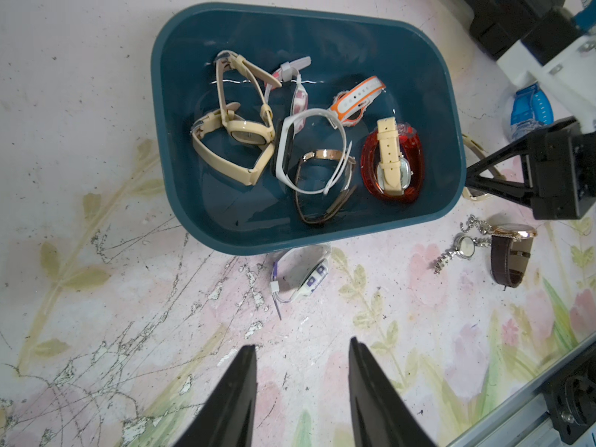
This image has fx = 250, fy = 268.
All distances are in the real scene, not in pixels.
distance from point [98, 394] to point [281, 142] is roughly 22.7 centimeters
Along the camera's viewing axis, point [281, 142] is 20.4 centimeters out.
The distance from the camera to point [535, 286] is 32.4 centimeters.
